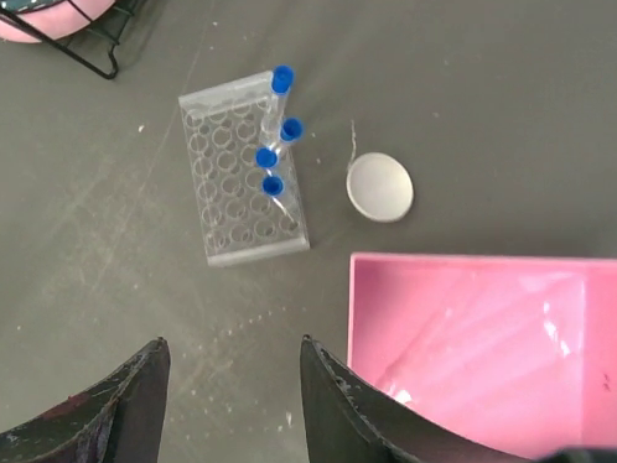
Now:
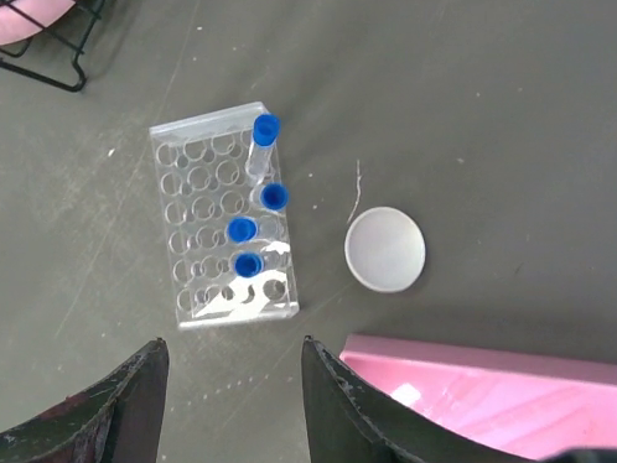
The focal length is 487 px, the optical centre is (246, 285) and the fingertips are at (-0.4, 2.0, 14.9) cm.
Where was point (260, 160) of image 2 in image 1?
[274, 118]
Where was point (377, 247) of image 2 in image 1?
[373, 185]
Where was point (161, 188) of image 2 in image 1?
[189, 148]
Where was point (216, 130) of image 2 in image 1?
[234, 97]
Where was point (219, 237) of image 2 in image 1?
[241, 184]
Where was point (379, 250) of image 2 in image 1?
[375, 188]
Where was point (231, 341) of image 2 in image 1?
[251, 280]
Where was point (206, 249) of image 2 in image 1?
[229, 195]
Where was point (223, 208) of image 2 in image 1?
[243, 160]
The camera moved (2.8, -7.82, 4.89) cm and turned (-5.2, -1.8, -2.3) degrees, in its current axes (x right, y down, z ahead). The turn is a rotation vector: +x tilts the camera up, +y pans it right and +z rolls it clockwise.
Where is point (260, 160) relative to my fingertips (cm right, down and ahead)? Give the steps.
Same point in image 1: (274, 118)
Lens distortion: small
Without the rotation = (274, 118) rotated by (5.2, 1.8, 2.3) degrees = (299, 68)
Shift in y = 68 - 160 = -92 px
Pixels from centre = 68 - 285 = -217 px
Depth = (focal length * move down - pixels from centre * move ahead) / shift = (487 * (-7.82) - (-217) * 4.89) / (-92) = (-3808.34 - (-1061.13)) / (-92) = -2747.21 / (-92) = 29.9 cm
Right of the camera = (x - centre x) * depth / focal length = (260 - 246) * 29.9 / 487 = 0.9 cm
Down from the camera = (y - centre y) * depth / focal length = (160 - 285) * 29.9 / 487 = -7.7 cm
Offset = (right, down, depth) - fingertips = (0.9, -7.7, 29.9) - (-0.4, 2.0, 14.9) = (1.3, -9.7, 15.0) cm
Between the fingers? no
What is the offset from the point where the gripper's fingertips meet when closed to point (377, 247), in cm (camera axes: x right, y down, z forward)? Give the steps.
Same point in image 1: (373, 185)
Lens distortion: small
Without the rotation = (373, 185) rotated by (5.2, 1.8, 2.3) degrees = (398, 143)
Shift in y = 143 - 247 = -104 px
Pixels from centre = 143 - 285 = -142 px
Depth = (focal length * move down - pixels from centre * move ahead) / shift = (487 * (-7.82) - (-142) * 4.89) / (-104) = (-3808.34 - (-694.38)) / (-104) = -3113.96 / (-104) = 29.9 cm
Right of the camera = (x - centre x) * depth / focal length = (377 - 246) * 29.9 / 487 = 8.0 cm
Down from the camera = (y - centre y) * depth / focal length = (247 - 285) * 29.9 / 487 = -2.3 cm
Offset = (right, down, depth) - fingertips = (8.0, -2.3, 29.9) - (-0.4, 2.0, 14.9) = (8.4, -4.3, 15.0) cm
Between the fingers? no
